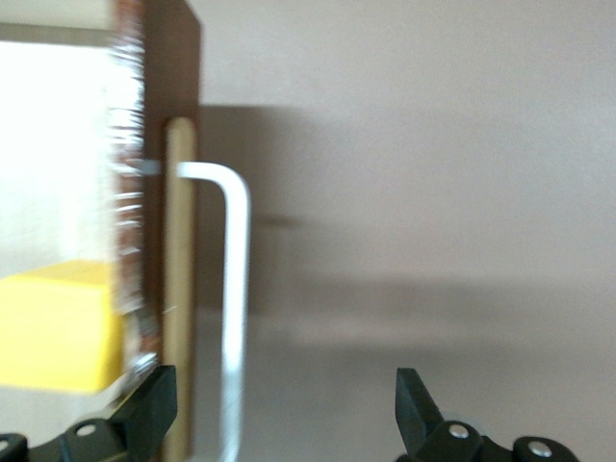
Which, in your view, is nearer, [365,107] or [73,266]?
[73,266]

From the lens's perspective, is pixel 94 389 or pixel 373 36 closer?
pixel 94 389

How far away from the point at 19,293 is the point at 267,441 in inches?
10.34

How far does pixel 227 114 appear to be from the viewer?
31.6 centimetres

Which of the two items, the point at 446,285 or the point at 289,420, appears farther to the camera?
the point at 289,420

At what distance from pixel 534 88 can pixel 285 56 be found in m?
0.203

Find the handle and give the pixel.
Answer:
(230, 288)

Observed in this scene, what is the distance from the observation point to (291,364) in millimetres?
337

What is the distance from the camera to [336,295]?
0.327 metres

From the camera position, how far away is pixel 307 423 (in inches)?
13.51

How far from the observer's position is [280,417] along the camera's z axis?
13.56 inches

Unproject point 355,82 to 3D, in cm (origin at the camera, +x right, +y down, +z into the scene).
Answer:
(3.7, -12.6, 30.6)

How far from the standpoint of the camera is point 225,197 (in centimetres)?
32.4

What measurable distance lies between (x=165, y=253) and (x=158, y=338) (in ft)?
0.126

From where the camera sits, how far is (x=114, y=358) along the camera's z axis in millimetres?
169

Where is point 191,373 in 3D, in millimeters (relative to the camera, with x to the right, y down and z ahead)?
(-66, 76, 205)

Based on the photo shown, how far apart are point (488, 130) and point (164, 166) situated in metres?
0.257

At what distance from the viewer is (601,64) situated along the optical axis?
0.291 metres
